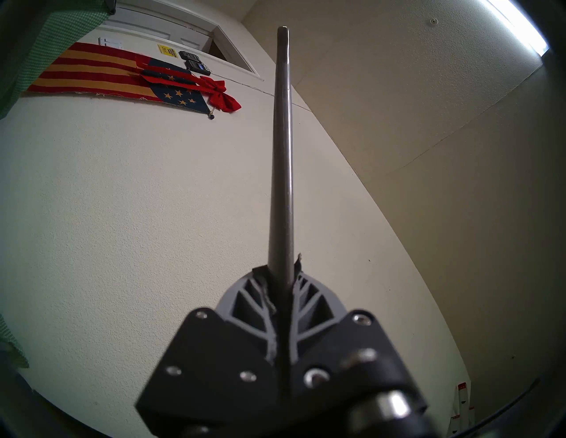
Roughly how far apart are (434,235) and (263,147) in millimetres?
1524

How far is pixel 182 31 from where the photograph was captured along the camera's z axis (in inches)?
64.25

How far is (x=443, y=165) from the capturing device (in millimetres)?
1502

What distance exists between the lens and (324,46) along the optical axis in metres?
1.892

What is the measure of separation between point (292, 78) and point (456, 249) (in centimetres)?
223.9

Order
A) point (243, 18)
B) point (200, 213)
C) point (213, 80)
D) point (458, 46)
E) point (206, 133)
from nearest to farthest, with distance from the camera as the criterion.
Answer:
point (200, 213)
point (206, 133)
point (213, 80)
point (458, 46)
point (243, 18)

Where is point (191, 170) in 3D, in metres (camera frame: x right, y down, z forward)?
(-0.297, -0.147, 0.709)

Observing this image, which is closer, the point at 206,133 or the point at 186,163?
the point at 186,163

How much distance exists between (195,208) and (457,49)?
6.864 feet

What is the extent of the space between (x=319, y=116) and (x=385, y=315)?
71.77 inches

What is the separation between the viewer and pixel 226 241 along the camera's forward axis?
2.156 feet

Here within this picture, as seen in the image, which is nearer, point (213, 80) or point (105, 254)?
point (105, 254)

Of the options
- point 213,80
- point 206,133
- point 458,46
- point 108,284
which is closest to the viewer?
point 108,284

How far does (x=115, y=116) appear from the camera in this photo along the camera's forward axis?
1.982ft

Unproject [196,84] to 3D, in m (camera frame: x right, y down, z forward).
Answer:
(-0.405, -0.631, 0.971)

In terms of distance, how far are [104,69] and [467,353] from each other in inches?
120.11

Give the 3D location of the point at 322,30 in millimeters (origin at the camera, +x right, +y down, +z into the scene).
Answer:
(414, -1807, 1865)

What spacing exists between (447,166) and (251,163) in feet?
4.930

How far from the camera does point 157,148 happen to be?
0.660m

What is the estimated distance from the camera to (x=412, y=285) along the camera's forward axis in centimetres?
150.1

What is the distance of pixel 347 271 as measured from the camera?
101.0cm

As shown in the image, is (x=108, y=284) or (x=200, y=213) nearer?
(x=108, y=284)

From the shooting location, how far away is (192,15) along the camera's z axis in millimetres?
1575
